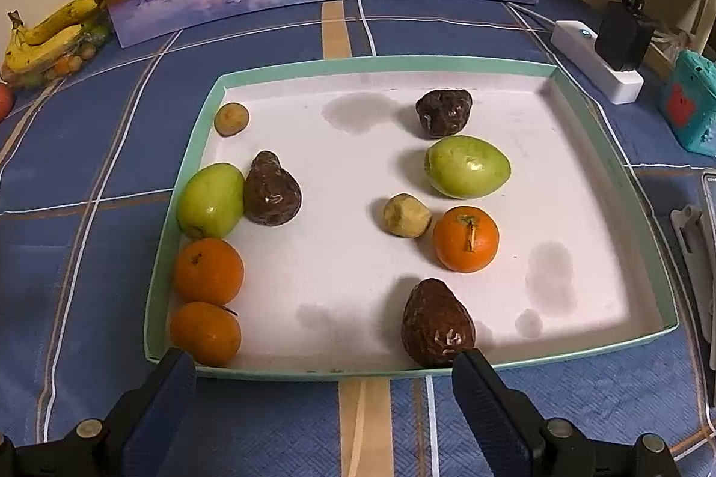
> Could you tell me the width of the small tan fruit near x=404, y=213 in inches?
That'd be about 1.0 in.
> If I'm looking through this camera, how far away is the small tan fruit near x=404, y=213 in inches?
About 7.5 in from the camera.
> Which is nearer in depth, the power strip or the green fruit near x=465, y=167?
The green fruit is closest.
